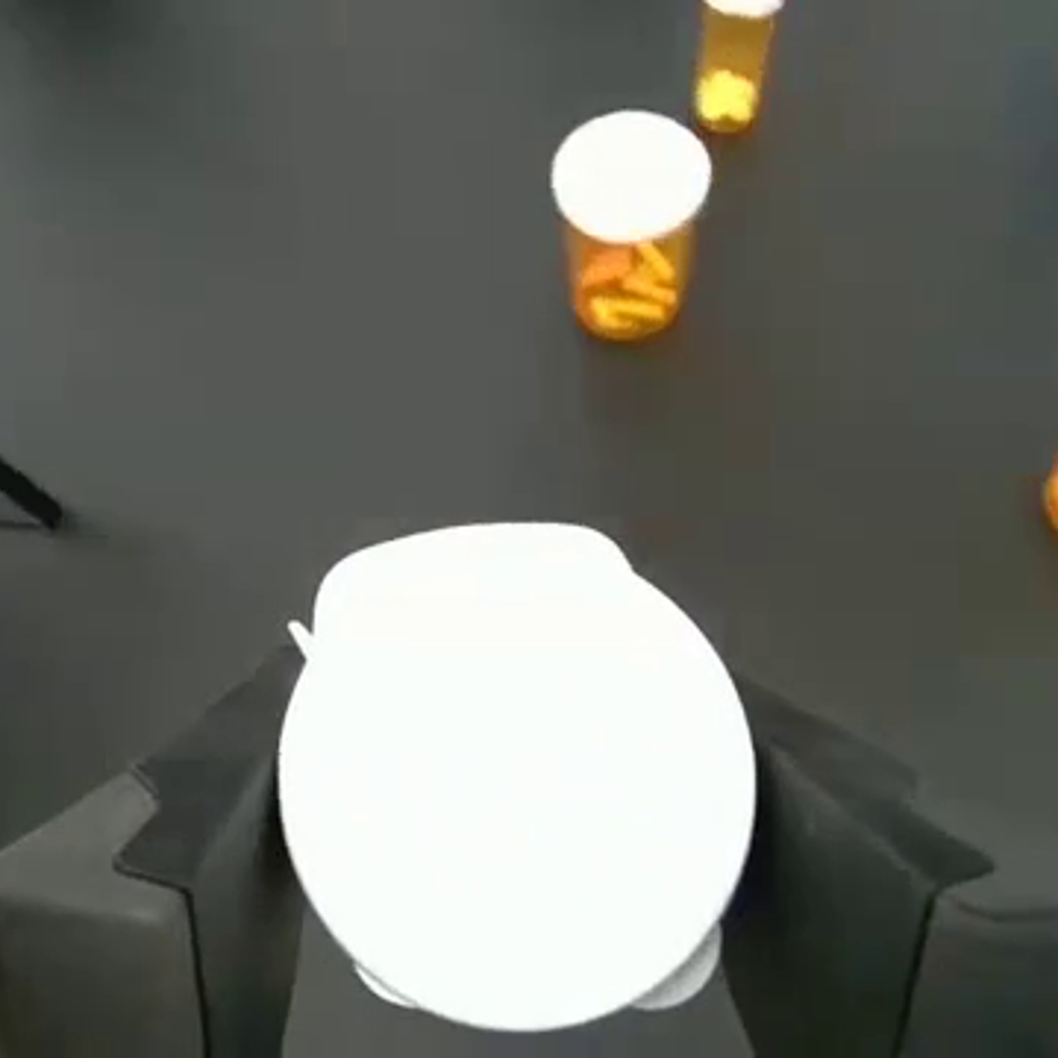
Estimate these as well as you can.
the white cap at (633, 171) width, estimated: 5 centimeters
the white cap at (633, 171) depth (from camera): 29 centimeters
